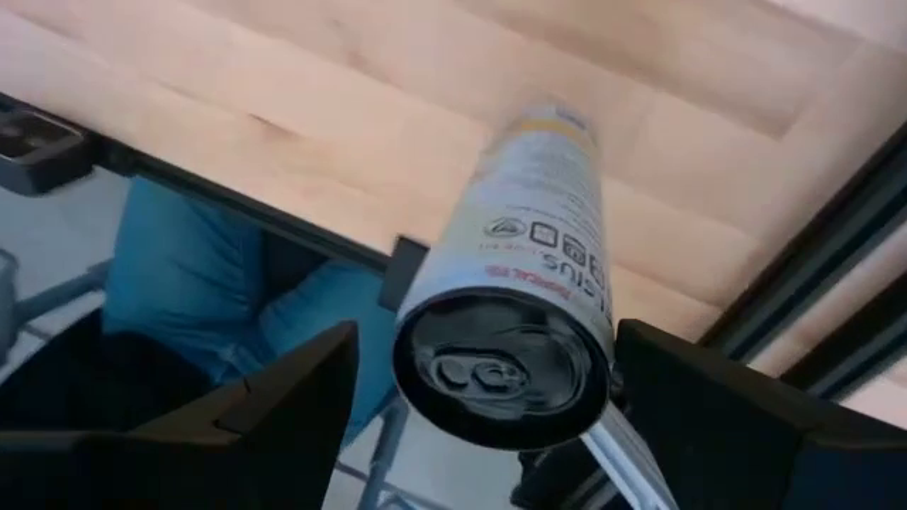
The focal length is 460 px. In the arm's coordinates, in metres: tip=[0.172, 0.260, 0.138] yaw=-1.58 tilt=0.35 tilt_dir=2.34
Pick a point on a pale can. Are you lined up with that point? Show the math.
Pale can: pixel (517, 269)
Going straight down, the gripper lands at: (493, 335)
Gap right in the picture ≈ 0.004 m
Gap up in the picture ≈ 0.019 m
Picture right, in the arm's axes = (cos(yaw), sin(yaw)) = (cos(-1.58), sin(-1.58)) = (-0.009, -1.000)
Picture up, in the arm's axes = (-sin(yaw), cos(yaw)) = (1.000, -0.009)
Move = gap right × picture right + gap up × picture up = 0.004 × (-0.009, -1.000) + 0.019 × (1.000, -0.009) = (0.019, -0.004) m
Target = tip + move = (0.172, 0.260) + (0.019, -0.004) = (0.191, 0.256) m
Length of the move = √(0.019² + (-0.004)²) = 0.019 m
Lined up (within 0.02 m)? 0.019 < 0.02, so yes
